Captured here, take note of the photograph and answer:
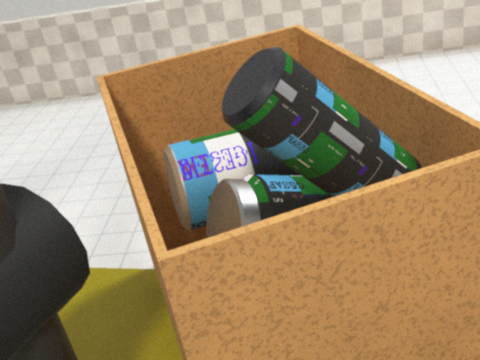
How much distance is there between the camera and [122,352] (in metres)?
0.527

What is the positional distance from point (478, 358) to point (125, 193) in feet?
1.703

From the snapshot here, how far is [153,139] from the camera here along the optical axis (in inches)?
22.09

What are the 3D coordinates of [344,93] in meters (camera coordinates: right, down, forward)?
(0.089, -0.074, 0.491)

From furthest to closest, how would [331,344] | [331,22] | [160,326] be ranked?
[331,22] > [160,326] > [331,344]

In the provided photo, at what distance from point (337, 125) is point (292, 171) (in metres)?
0.144

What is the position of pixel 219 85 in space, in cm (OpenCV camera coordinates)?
(-2.0, -9.1, 55.7)

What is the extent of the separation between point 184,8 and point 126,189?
0.409 metres

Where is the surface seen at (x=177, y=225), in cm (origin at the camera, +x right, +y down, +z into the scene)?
(-6.7, 4.8, 61.3)

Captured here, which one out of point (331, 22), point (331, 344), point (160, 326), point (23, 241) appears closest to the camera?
point (23, 241)

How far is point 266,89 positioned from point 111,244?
0.429m

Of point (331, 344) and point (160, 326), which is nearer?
point (331, 344)

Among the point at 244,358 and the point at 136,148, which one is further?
the point at 136,148

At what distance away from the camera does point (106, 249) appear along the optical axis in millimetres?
676

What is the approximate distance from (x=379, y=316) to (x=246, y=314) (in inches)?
3.34

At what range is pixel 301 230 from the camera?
288 mm

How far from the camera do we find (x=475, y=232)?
12.92 inches

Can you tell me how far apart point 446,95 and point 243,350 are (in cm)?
68.8

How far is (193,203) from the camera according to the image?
1.495 feet

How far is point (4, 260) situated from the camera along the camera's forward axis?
0.290 meters

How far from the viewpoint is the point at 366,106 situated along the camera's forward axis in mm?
458

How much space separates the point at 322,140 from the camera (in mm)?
329

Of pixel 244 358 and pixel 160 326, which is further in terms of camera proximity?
pixel 160 326
